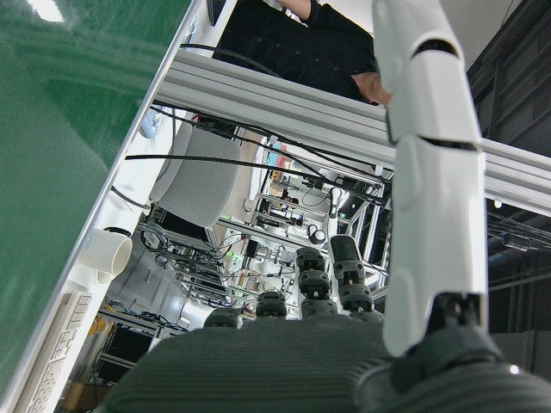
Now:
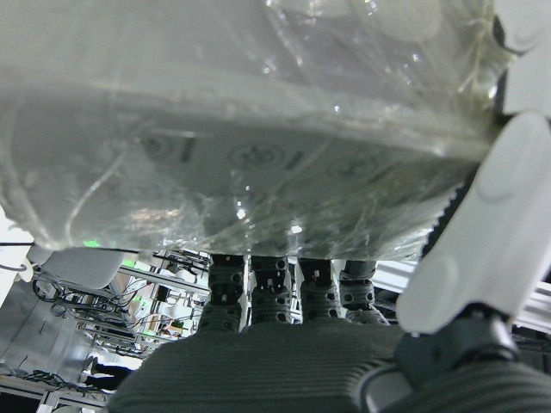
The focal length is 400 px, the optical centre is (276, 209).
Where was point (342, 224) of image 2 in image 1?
out of view
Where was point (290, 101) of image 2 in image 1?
out of view
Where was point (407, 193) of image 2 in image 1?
out of view
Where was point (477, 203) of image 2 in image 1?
moved
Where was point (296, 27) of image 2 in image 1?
out of view
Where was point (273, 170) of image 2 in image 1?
out of view
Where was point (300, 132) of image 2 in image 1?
out of view
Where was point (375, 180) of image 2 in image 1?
out of view
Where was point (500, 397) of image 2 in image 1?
on the gripper
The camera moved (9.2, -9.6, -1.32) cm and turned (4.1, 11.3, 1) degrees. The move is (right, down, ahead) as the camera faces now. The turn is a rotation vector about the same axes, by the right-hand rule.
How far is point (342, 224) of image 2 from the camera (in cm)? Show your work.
Same point in image 1: out of view, so can't triangulate
Depth ≈ 12.4 cm
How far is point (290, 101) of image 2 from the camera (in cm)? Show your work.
Same point in image 1: out of view, so can't triangulate
Depth ≈ 8.6 cm
